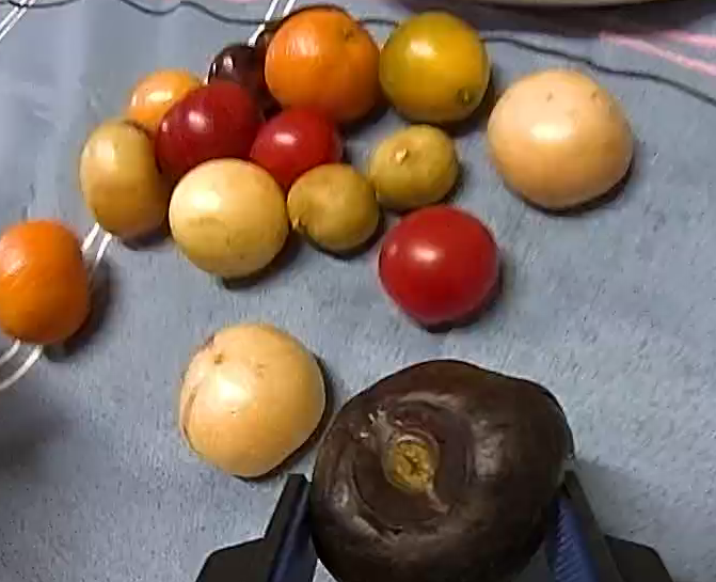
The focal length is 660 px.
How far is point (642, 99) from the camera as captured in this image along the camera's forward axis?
199 mm

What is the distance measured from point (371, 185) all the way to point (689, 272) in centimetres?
9.8

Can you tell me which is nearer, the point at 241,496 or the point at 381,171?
the point at 241,496

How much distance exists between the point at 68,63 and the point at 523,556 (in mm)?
378

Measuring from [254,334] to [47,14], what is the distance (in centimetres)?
39.3

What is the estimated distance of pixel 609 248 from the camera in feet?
0.580

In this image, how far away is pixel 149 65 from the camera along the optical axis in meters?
0.319

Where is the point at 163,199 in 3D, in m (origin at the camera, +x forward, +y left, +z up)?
(0.233, 0.072, 0.034)

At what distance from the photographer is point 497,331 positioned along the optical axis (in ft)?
0.572

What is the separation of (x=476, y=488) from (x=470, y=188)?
12.7cm

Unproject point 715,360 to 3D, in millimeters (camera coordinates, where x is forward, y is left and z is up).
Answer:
(146, -89, -17)

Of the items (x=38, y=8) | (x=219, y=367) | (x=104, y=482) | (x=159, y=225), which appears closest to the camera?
(x=219, y=367)

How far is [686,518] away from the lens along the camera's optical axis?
130 millimetres

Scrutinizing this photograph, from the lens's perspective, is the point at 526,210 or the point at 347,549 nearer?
the point at 347,549

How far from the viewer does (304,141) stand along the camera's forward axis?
214 mm

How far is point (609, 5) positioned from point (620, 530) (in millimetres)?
199

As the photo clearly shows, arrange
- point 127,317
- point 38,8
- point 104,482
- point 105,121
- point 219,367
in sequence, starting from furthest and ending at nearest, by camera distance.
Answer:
point 38,8 → point 105,121 → point 127,317 → point 104,482 → point 219,367

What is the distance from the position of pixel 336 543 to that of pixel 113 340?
0.150 metres

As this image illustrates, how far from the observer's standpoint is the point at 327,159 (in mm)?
215

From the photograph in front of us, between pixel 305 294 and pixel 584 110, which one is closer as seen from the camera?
pixel 584 110

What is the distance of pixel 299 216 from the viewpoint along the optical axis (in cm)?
20.1

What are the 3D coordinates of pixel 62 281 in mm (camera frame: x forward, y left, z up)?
(212, 103, 4)

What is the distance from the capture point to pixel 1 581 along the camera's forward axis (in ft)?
0.591
